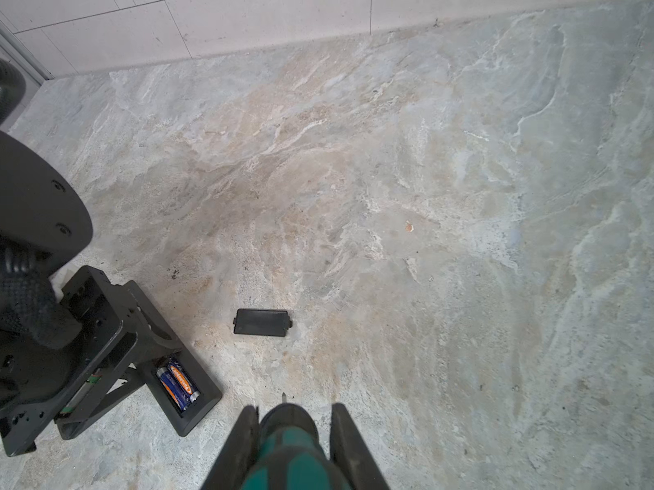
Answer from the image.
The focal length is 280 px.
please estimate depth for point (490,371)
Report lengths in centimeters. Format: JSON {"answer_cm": 23.0}
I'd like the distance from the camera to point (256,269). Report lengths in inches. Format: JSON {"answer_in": 11.4}
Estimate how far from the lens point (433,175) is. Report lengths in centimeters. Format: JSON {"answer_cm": 31.7}
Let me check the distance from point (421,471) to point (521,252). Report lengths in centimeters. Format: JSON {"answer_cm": 19.0}
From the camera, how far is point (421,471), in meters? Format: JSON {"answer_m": 0.204}
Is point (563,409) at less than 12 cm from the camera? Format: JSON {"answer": false}
